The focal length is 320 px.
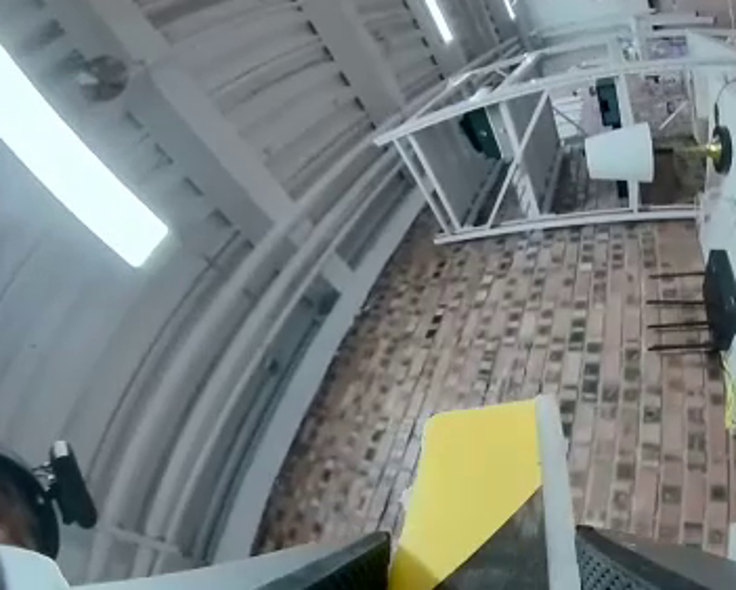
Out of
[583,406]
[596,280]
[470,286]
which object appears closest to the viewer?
[583,406]

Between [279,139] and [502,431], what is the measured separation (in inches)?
118.92

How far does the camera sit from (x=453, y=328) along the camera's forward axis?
4.827ft

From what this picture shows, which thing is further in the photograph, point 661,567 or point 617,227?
point 617,227

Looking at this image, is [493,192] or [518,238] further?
[493,192]

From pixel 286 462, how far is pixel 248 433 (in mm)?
797

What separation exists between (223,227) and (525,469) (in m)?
2.55

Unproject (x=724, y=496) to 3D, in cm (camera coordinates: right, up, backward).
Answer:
(89.8, -48.7, -35.9)

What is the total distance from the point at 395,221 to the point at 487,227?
3.691 ft

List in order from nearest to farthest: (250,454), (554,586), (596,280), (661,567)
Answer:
(661,567) → (554,586) → (596,280) → (250,454)

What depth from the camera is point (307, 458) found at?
150.3 centimetres

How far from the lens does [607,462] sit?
65.2 centimetres

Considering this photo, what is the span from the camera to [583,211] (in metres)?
1.51

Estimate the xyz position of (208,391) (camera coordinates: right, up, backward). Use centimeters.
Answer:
(-86.7, -46.2, -167.9)

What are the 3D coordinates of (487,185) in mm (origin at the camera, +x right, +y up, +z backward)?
(816, 830, -2242)

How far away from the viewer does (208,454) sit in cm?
157.5

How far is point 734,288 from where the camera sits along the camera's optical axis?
0.52m

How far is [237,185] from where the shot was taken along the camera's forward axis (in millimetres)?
2010

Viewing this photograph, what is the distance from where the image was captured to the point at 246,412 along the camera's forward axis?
230.6 centimetres

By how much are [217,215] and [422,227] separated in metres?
1.44

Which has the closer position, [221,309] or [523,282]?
[523,282]

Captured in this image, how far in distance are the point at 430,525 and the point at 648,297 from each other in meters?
1.34

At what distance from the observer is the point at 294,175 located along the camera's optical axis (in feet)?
9.17
